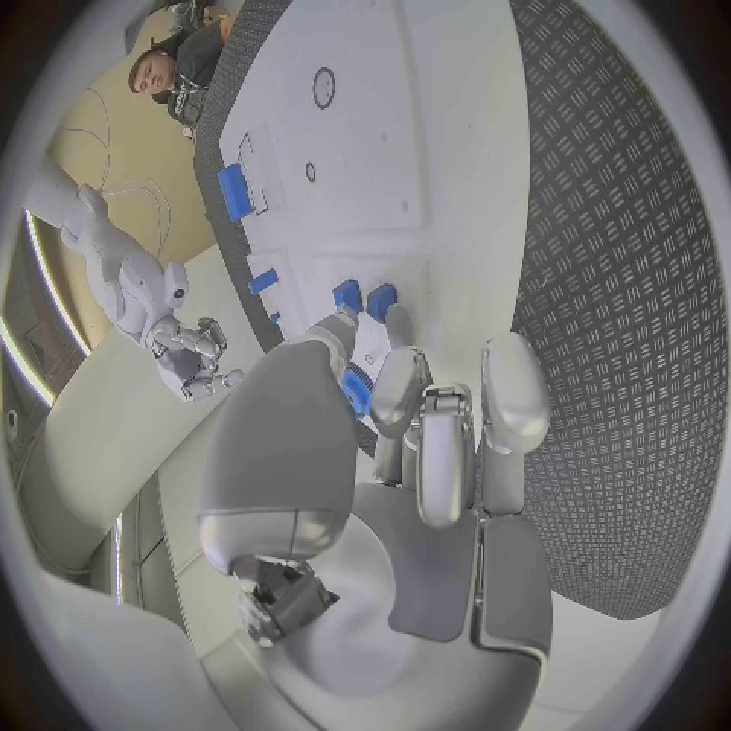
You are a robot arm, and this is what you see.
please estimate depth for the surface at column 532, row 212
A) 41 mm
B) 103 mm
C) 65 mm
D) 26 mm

C)

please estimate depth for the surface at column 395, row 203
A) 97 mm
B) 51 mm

A)

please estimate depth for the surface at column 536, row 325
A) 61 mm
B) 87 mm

B)

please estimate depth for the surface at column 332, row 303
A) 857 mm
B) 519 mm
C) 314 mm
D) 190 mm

D)

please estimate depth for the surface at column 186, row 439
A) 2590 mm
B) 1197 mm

B)

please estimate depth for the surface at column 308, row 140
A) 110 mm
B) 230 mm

A)

